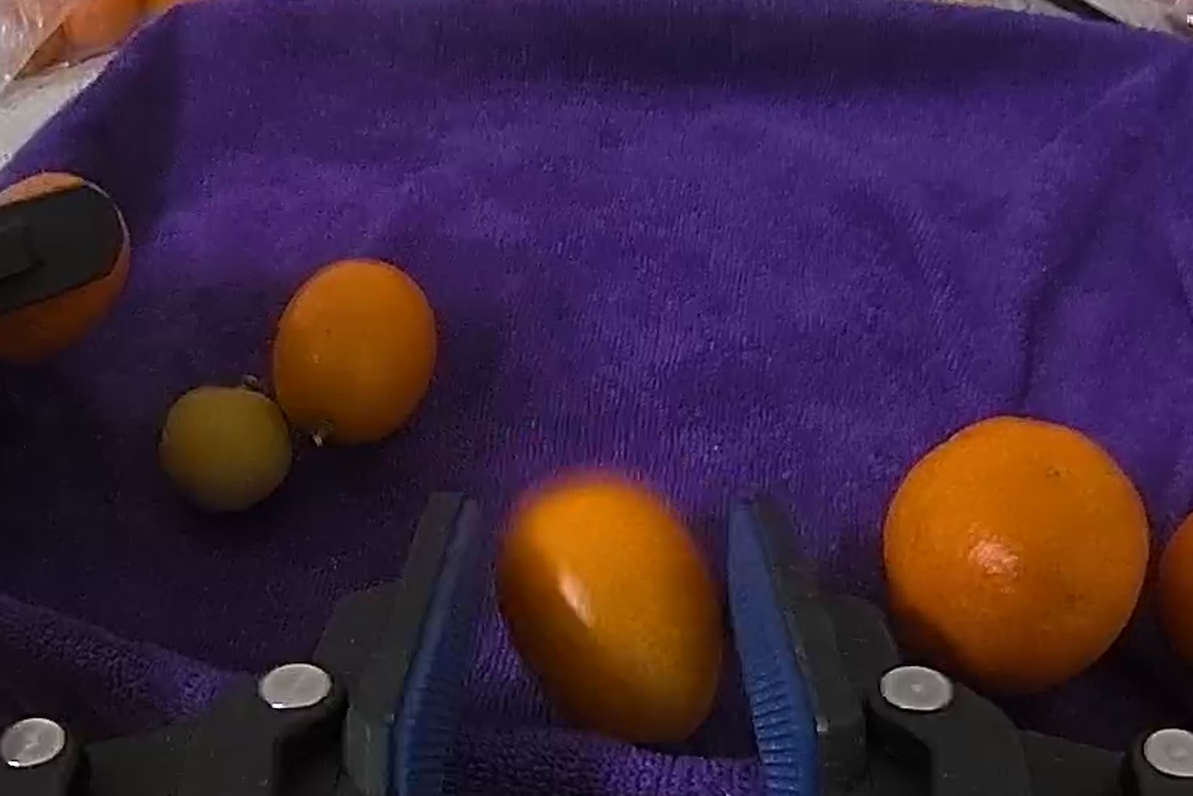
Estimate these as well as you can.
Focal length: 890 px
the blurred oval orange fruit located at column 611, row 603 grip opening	1.1 inches
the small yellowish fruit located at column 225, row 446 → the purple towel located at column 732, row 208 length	5.1 inches
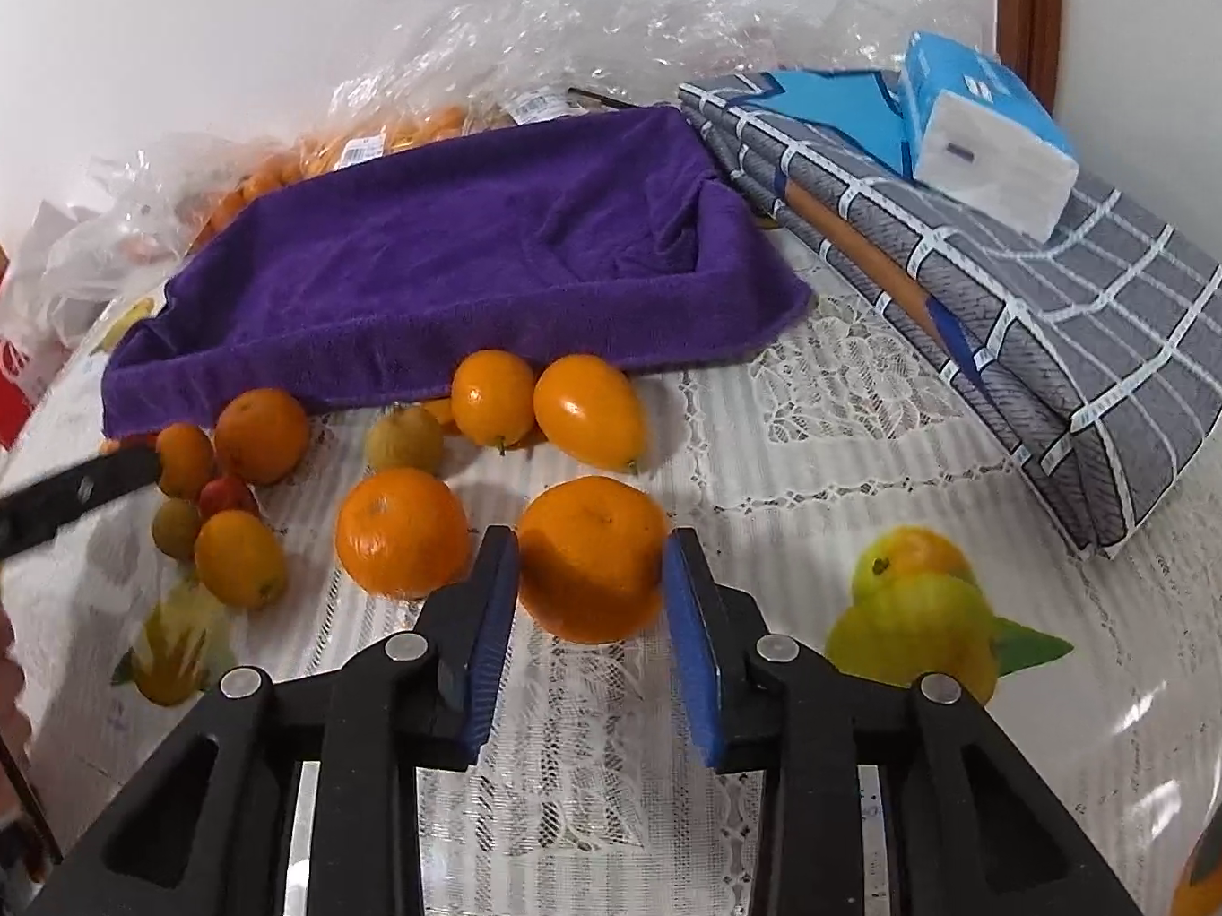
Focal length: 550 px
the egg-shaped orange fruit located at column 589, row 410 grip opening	1.6 inches
